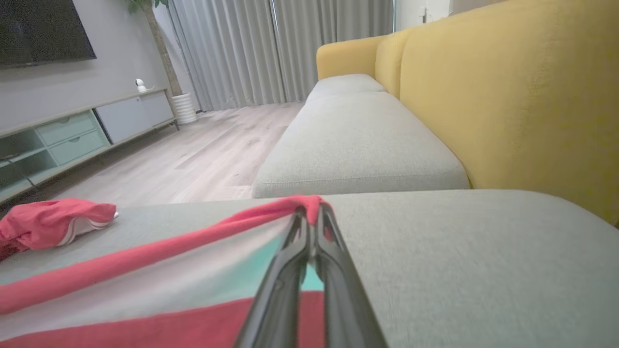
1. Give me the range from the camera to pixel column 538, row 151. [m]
0.44 m
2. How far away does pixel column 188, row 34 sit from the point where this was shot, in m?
3.38 m
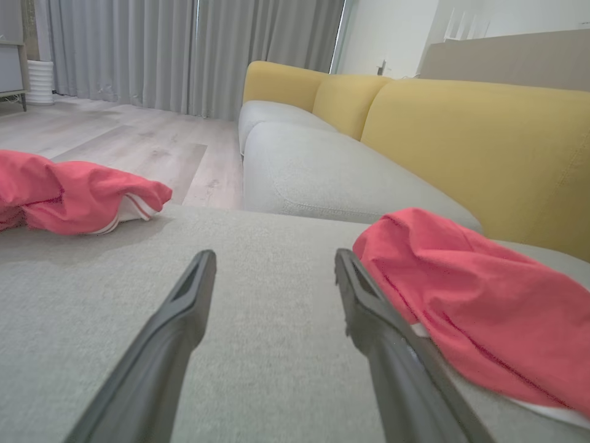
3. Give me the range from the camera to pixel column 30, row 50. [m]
2.45 m
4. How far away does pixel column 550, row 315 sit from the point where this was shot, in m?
0.24 m
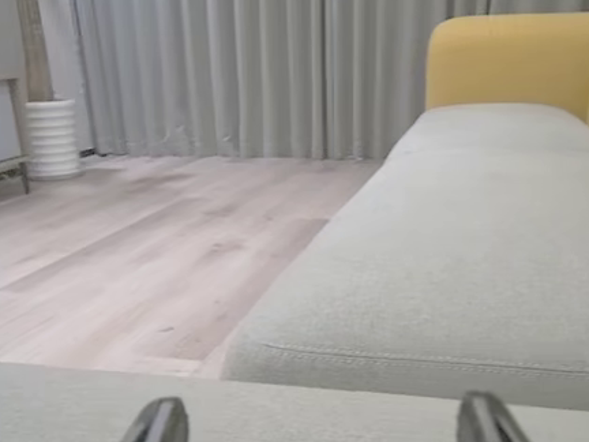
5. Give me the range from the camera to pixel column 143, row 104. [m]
4.17 m
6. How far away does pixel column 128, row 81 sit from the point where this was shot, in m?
4.17 m
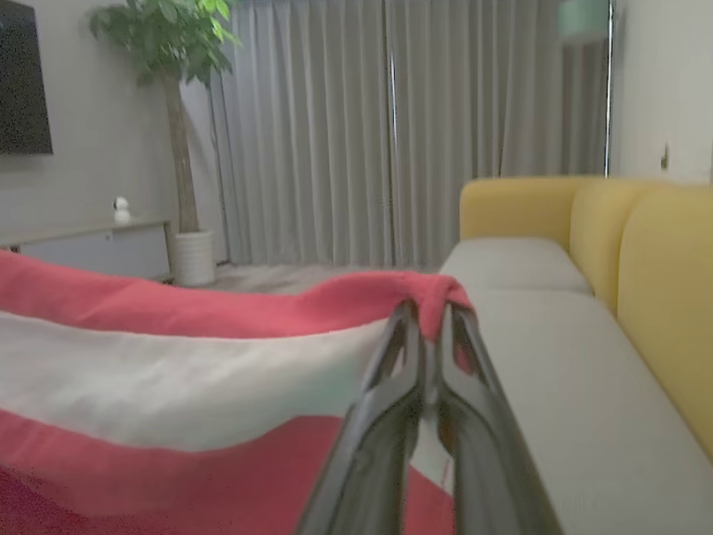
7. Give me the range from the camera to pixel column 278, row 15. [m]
3.83 m
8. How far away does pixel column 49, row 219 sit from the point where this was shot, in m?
2.83 m
